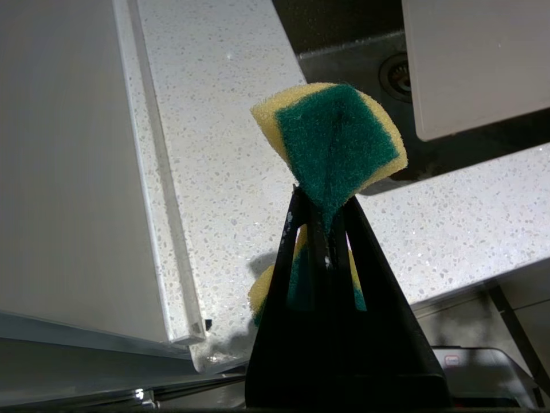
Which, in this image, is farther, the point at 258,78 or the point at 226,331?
the point at 258,78

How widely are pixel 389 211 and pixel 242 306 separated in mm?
134

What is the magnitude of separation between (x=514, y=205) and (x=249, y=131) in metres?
0.23

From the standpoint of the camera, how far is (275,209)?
29.8 centimetres

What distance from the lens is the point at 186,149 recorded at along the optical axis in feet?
1.06

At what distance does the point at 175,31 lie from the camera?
0.39m

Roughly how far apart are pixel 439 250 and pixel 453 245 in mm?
12

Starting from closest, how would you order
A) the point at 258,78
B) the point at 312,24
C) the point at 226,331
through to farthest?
the point at 226,331 < the point at 258,78 < the point at 312,24

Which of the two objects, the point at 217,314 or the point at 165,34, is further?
the point at 165,34

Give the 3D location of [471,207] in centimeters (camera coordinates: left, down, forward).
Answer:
(-15.6, 0.1, 28.9)

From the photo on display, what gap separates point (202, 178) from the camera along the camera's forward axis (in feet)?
1.02

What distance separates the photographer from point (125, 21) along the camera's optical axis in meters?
0.34

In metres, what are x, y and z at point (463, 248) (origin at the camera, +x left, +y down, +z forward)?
(-0.142, 0.032, 0.273)

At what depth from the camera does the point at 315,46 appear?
680mm

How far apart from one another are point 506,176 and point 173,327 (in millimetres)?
284

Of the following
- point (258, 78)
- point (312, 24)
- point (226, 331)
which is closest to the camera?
point (226, 331)

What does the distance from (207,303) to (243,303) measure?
25 mm

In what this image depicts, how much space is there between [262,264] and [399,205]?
11.8cm

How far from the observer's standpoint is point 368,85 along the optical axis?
0.65m

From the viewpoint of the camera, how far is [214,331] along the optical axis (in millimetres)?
257

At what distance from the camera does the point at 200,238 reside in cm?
28.8

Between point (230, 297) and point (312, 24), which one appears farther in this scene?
point (312, 24)

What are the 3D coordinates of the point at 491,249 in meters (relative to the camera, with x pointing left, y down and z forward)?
(-0.162, 0.032, 0.272)
